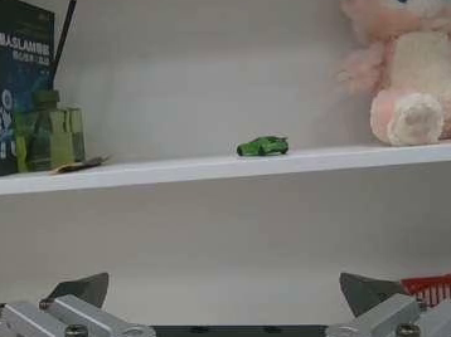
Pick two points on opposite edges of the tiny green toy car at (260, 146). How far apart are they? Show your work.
Actual size ≈ 7.2 cm
Edges: (237, 146), (289, 146)
Size in pixels = 289 − 237 = 52 px
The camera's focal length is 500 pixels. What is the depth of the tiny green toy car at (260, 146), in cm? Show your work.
Depth = focal length × actual size / size in pixels = 500 × 7.2 / 52 = 69.2 cm
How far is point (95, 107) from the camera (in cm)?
83.9
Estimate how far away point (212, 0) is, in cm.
80.4
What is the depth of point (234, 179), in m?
0.826
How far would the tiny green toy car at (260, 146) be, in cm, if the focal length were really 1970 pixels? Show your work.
Depth = focal length × actual size / size in pixels = 1970 × 7.2 / 52 = 272.8 cm
